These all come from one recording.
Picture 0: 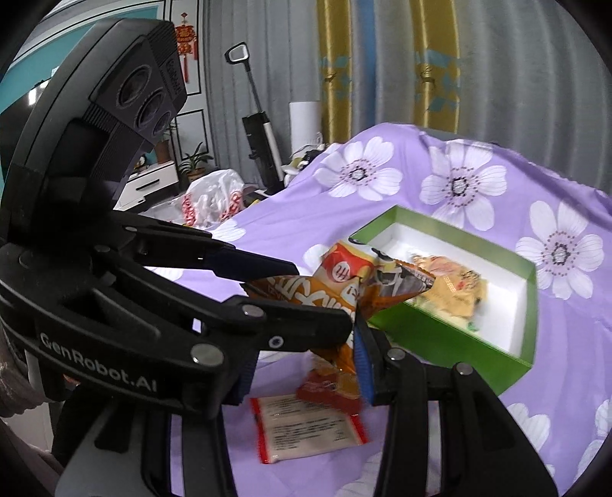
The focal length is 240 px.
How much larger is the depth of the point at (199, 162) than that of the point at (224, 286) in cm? The point at (199, 162) is farther by 177.6 centimeters.
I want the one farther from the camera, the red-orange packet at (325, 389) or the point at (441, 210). The point at (441, 210), it's more distant.
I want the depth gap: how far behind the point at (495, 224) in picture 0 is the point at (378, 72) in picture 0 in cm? Roughly 38.6 centimeters farther from the camera.
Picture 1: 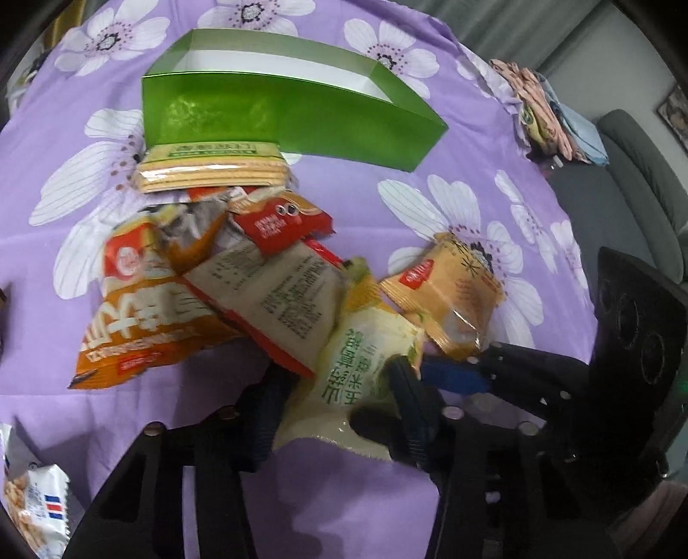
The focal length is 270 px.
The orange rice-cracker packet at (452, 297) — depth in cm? Looks like 15.8 centimeters.
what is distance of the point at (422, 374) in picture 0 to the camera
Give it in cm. 6.2 centimeters or so.
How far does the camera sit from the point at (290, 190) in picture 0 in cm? Looks like 59.2 centimeters.
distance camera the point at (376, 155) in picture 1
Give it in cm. It's roughly 23.3 centimeters from the lens.
